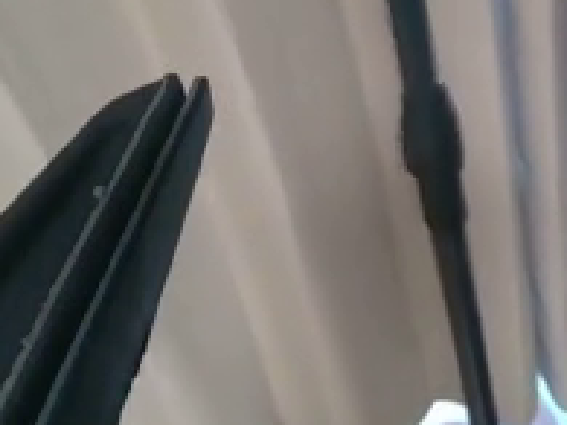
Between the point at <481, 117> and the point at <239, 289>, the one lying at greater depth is the point at <239, 289>.
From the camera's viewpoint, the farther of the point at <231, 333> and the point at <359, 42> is the point at <231, 333>.
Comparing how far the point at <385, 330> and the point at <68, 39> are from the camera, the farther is the point at <385, 330>.
